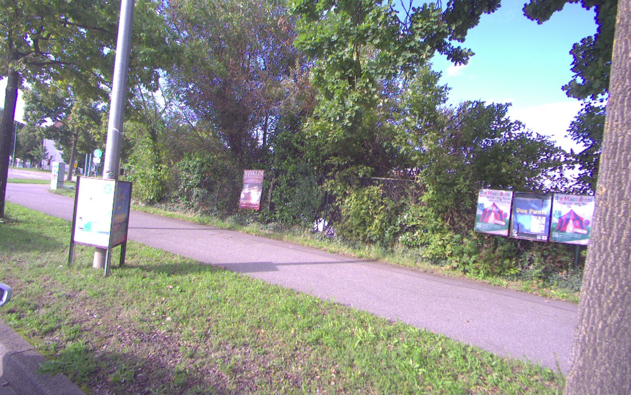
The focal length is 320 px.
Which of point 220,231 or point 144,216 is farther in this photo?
point 144,216

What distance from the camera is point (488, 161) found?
22.7 feet

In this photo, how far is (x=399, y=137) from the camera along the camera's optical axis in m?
6.84

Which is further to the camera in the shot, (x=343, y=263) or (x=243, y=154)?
(x=243, y=154)

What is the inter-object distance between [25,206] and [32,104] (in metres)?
22.4

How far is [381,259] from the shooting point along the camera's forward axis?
7.30 meters

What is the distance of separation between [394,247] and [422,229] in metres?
0.75

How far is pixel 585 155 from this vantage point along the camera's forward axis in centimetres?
693

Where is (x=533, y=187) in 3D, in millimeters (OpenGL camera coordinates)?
(4476, 374, -6712)

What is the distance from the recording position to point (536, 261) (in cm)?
595

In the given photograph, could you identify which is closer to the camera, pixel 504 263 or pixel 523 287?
pixel 523 287

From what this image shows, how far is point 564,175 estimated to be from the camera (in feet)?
20.4

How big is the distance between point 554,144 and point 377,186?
168 inches

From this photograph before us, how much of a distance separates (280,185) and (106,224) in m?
5.93

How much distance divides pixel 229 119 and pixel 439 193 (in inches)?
292

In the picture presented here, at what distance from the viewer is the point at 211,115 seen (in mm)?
10103

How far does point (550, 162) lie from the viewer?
21.0ft

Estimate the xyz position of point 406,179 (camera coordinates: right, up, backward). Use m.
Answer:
(2.27, 0.65, -8.25)

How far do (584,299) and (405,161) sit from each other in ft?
14.2

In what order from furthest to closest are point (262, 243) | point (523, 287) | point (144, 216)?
point (144, 216)
point (262, 243)
point (523, 287)

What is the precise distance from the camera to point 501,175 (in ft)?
23.4

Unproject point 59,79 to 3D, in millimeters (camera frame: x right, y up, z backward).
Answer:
(-7034, 3320, -8852)

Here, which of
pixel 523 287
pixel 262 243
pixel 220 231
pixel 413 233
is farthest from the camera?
pixel 220 231
